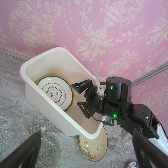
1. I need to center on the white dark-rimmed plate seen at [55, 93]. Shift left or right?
Left
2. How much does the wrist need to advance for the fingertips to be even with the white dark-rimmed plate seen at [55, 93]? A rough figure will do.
33 centimeters
